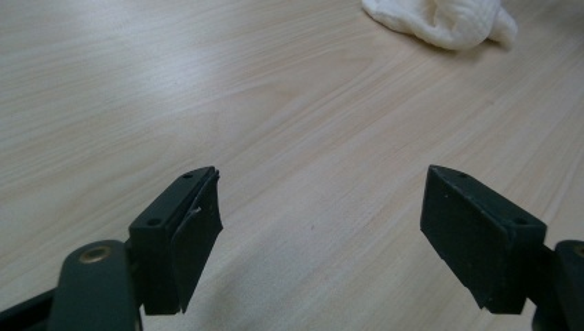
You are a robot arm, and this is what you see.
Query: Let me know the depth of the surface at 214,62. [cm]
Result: 21.8 cm.
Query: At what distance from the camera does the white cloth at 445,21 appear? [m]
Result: 0.249 m.
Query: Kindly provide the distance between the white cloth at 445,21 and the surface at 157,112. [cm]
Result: 23.9 cm.
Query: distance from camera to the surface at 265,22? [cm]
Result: 25.8 cm.
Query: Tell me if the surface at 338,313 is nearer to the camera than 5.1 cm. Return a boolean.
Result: False
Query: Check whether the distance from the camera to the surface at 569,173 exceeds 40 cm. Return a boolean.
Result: False
